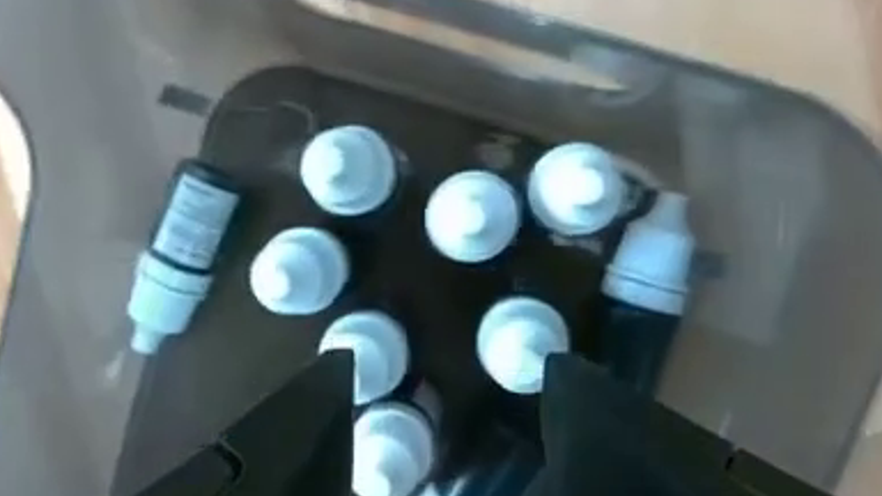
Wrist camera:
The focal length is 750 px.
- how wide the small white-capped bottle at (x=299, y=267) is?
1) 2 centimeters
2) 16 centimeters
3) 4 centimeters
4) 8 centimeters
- 1) 2 centimeters
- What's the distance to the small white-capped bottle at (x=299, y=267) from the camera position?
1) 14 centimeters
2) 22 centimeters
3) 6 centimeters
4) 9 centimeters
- 1) 14 centimeters
